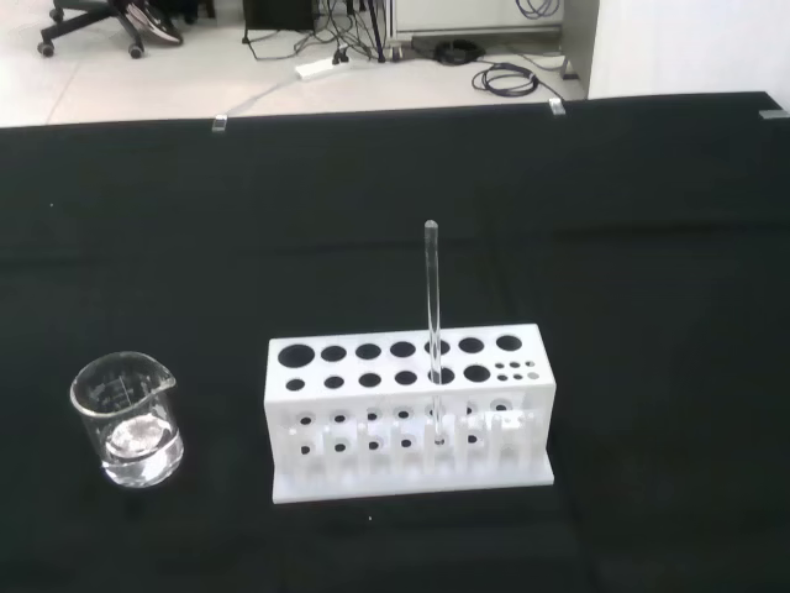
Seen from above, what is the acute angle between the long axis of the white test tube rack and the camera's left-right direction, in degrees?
3 degrees
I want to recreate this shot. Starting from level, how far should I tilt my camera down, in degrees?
41 degrees
